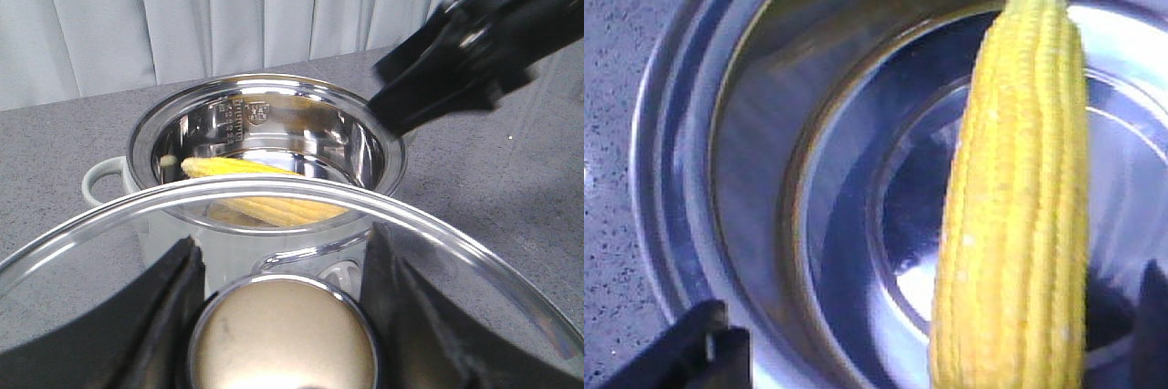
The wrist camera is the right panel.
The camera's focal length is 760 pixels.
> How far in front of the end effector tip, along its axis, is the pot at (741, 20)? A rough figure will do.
approximately 0.16 m
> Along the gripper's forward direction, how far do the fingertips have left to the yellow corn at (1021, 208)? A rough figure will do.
approximately 0.11 m
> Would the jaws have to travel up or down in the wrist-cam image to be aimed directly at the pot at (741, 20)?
up
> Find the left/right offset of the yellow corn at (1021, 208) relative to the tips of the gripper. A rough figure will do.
right 0.03 m
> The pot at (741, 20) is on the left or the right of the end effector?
left
